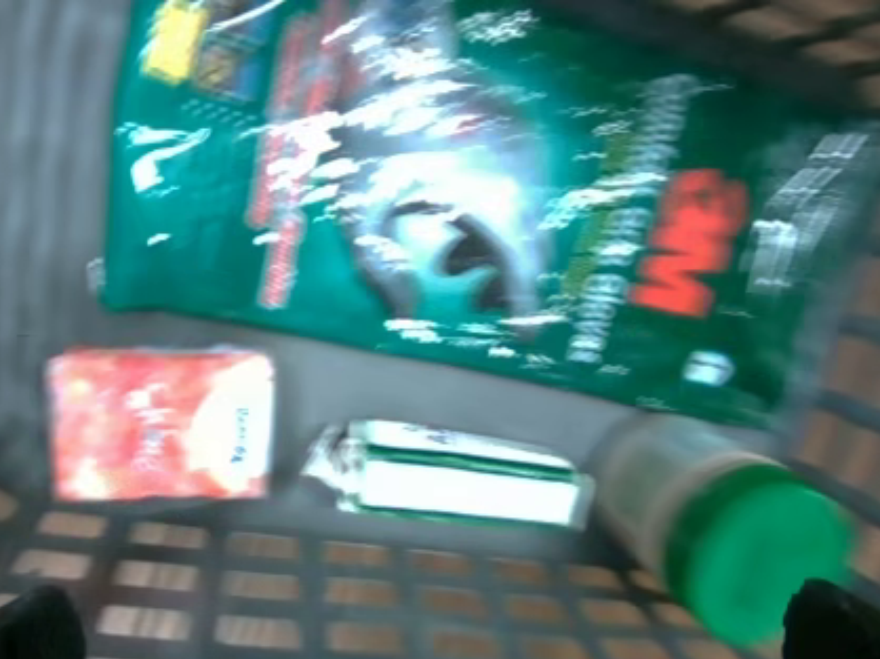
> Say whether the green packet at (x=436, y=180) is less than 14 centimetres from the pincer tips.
No.
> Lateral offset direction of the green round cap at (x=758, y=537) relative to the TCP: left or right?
The answer is right.
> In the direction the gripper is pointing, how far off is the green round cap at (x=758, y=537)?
Approx. 124 millimetres.
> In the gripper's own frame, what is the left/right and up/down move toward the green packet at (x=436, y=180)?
Go 1 millimetre right and 29 millimetres up.
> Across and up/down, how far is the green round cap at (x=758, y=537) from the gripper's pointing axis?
It's 116 millimetres right and 86 millimetres down.
